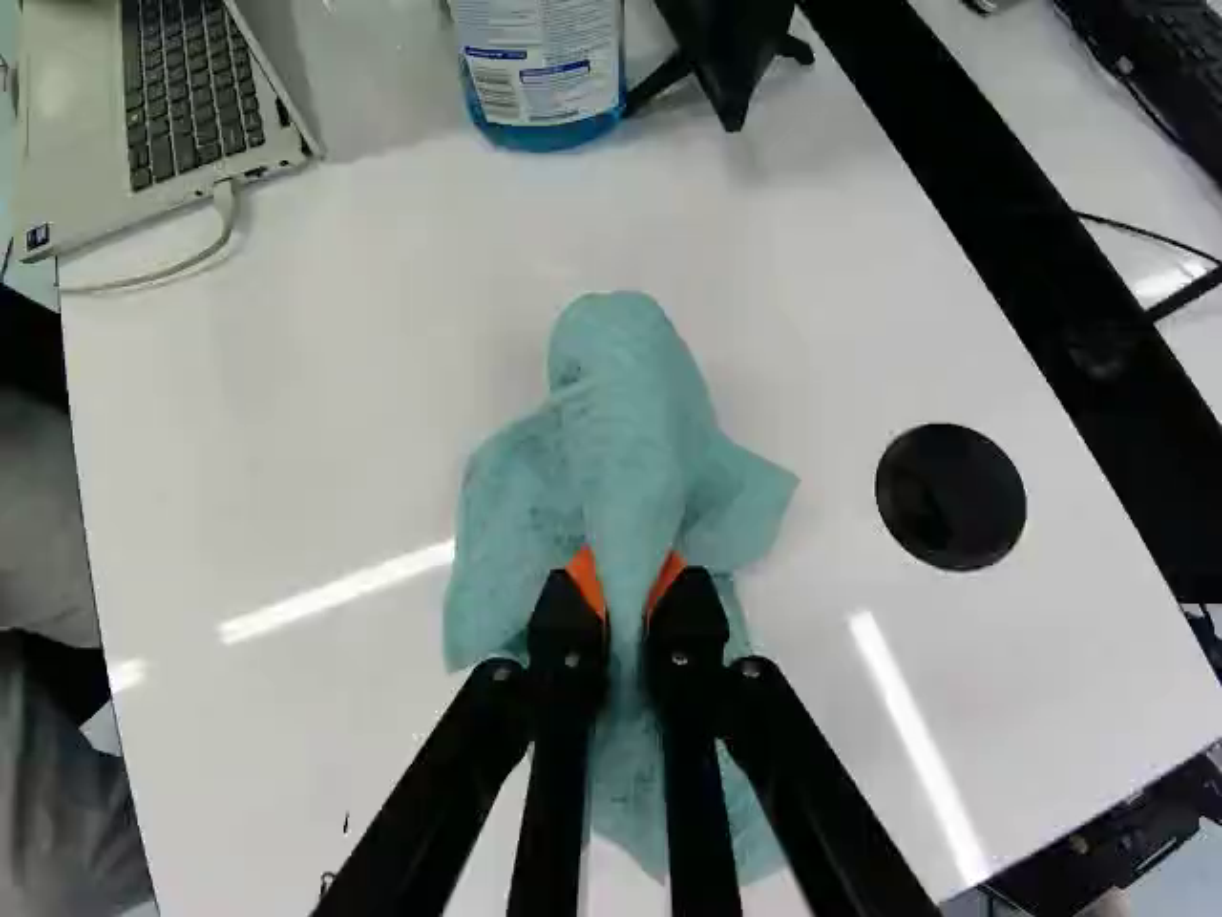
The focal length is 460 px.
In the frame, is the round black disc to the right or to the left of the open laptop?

right

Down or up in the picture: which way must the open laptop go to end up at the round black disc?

down

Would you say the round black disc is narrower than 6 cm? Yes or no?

no

